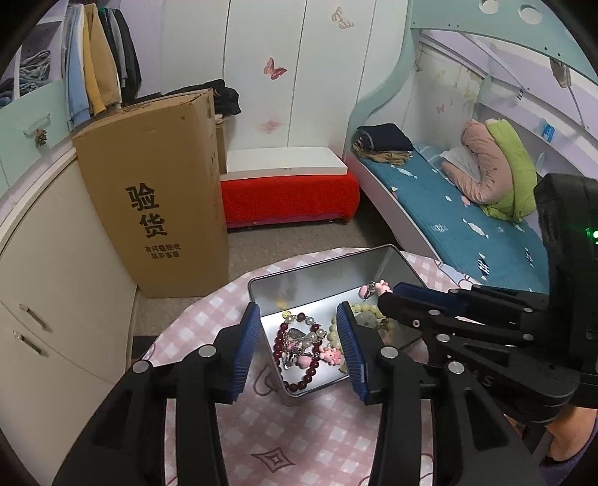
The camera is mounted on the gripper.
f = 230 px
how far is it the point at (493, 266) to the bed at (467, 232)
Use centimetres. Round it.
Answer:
21
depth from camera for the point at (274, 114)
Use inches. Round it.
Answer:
47
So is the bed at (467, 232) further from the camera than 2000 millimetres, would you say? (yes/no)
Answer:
no
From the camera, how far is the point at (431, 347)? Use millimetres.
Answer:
95
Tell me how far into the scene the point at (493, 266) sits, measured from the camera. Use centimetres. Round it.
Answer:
73
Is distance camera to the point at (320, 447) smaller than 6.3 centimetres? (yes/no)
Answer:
no
